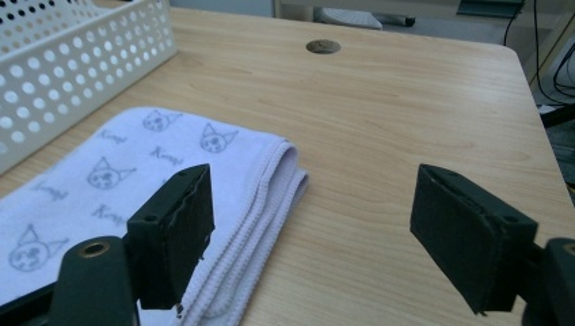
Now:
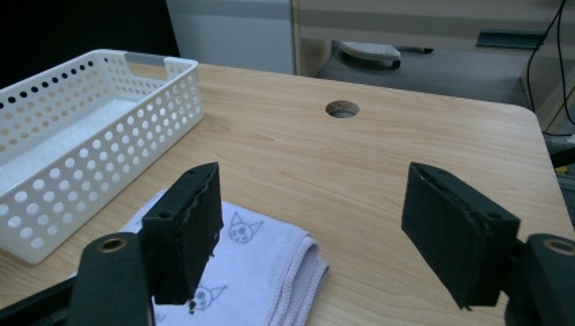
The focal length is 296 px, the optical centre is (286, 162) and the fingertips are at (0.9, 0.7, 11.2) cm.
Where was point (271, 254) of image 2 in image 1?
[246, 161]
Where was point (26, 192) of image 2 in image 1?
out of view
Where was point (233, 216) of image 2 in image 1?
[205, 128]
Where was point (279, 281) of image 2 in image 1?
[254, 183]
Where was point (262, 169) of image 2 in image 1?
[238, 97]
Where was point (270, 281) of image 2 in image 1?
[245, 185]
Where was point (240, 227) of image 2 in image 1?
[213, 137]
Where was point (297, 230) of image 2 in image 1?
[274, 137]
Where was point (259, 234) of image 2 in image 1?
[234, 143]
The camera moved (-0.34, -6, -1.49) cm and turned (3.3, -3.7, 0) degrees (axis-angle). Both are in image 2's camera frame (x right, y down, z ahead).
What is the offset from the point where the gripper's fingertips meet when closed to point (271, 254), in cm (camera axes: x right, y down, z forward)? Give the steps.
In image 1: (246, 161)
Lens distortion: small
With the camera's turn undone = (246, 161) rotated by (-3.3, 3.7, 0) degrees = (265, 178)
Parallax in y = 178 - 254 = -76 px
Pixels from centre = 178 - 162 = 16 px
Depth = (focal length · move down - pixels from centre · move ahead) / parallax = (296 · (-6) - 16 · (-1.49)) / (-76) = (-1776 - (-23.84)) / (-76) = -1752.16 / (-76) = 23.1 cm
Right of the camera = (x - centre x) · depth / focal length = (271 - 286) · 23.1 / 296 = -1.2 cm
Down from the camera = (y - centre y) · depth / focal length = (254 - 162) · 23.1 / 296 = 7.2 cm
Offset = (right, down, depth) - fingertips = (-1.2, 7.2, 23.1) - (0.9, 0.7, 11.2) = (-2.1, 6.5, 11.9) cm
Between the fingers? no
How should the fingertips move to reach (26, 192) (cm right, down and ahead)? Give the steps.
In image 1: out of view, so can't triangulate
Depth by eye ≈ 24.2 cm
Right of the camera ≈ -21.5 cm
Down from the camera ≈ 2.4 cm
Offset = (right, down, depth) - fingertips = (-21.5, 2.4, 24.2) - (0.9, 0.7, 11.2) = (-22.4, 1.7, 13.0) cm
Between the fingers? no
